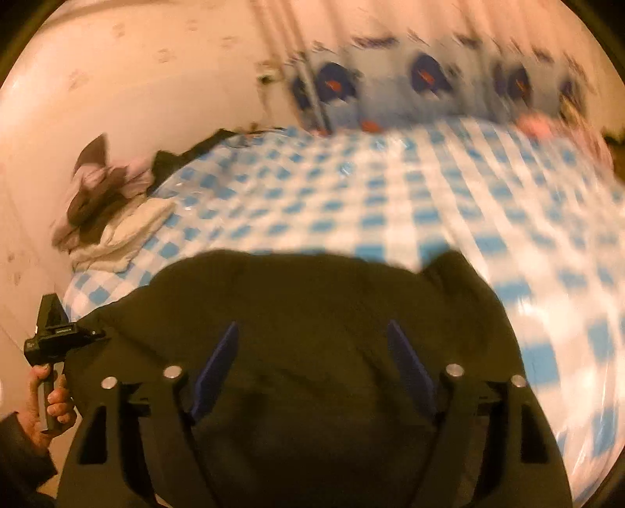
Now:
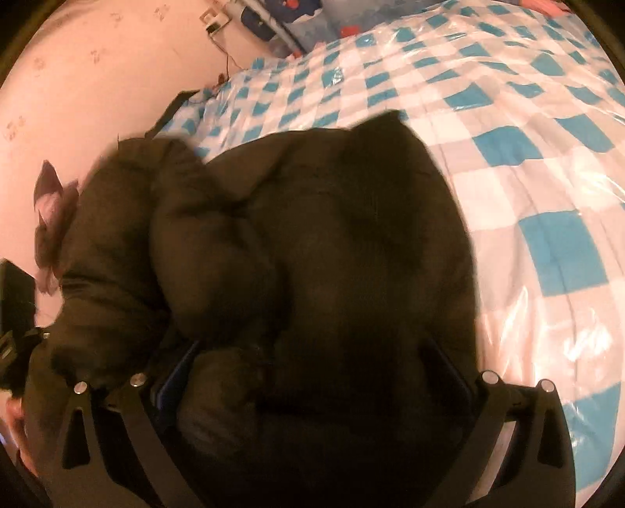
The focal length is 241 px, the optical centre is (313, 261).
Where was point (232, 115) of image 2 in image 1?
[261, 170]
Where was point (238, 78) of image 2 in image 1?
[272, 139]
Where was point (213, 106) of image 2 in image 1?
[246, 155]
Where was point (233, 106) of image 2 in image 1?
[263, 163]
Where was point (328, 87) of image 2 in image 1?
[341, 177]
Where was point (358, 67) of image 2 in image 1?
[366, 167]
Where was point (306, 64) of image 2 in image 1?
[328, 148]
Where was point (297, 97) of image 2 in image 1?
[316, 177]
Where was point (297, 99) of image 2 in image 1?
[316, 178]
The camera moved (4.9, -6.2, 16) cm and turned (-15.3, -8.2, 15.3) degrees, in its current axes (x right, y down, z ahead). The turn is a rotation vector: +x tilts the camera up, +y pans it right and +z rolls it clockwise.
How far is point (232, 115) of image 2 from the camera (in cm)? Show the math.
Same point in image 1: (261, 170)
Lens distortion: too large to triangulate
Estimated depth ≈ 59.8 cm
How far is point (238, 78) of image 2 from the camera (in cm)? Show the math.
Same point in image 1: (272, 139)
Lens distortion: too large to triangulate
Estimated depth ≈ 64.0 cm
